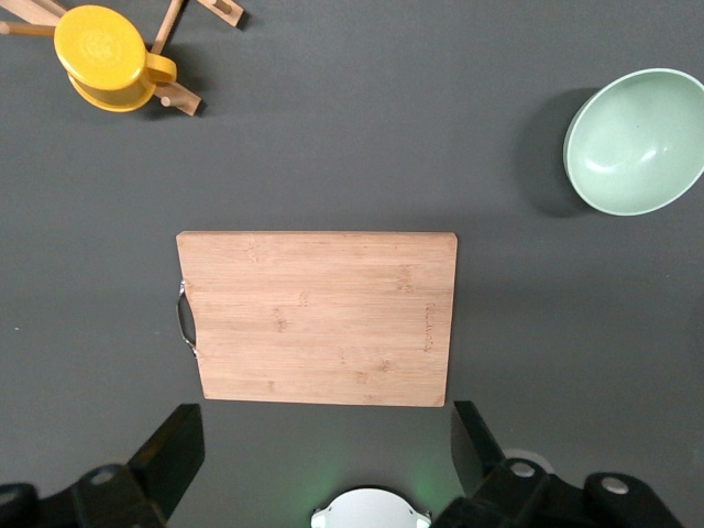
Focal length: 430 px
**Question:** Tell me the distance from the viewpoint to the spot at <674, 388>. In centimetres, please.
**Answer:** 54.8cm.

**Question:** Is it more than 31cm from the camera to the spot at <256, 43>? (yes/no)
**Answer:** Yes.

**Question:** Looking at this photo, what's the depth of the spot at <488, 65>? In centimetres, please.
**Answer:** 43.1cm.

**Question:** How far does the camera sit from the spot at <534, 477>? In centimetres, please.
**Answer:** 10.2cm.

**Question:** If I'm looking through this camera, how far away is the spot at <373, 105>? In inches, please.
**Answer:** 17.8in.

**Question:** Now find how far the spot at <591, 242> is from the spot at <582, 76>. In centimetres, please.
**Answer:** 18.0cm.

